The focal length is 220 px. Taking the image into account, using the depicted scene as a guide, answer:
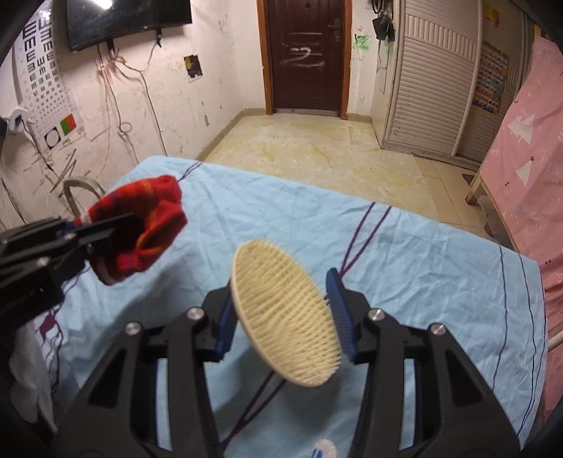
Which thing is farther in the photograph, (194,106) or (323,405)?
(194,106)

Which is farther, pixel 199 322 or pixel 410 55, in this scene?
pixel 410 55

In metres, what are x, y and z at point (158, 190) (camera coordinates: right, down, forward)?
(-0.079, -0.020, 0.119)

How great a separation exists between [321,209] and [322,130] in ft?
6.568

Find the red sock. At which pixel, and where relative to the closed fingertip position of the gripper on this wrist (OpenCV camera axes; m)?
(140, 225), offset (-0.088, -0.034, -0.020)

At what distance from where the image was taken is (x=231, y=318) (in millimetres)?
83

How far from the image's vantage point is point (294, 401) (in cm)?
9.4

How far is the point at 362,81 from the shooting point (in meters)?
1.807

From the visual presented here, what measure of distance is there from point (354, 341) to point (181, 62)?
1.721 meters

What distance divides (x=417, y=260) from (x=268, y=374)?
0.138m

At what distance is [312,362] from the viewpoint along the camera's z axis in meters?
0.077

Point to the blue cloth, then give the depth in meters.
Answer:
(422,267), 0.146 meters

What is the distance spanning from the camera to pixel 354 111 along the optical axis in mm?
2109

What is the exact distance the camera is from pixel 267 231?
18.0cm

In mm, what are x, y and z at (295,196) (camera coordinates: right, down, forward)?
(10, -24, 204)

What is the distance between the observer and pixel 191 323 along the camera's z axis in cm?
6.9

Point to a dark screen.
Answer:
(130, 21)

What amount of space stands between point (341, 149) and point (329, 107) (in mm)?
799

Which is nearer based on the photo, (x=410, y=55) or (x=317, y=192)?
(x=317, y=192)

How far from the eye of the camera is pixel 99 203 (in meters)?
0.094

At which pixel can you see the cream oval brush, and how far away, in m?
(285, 317), 0.088 m

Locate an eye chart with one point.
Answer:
[42,70]
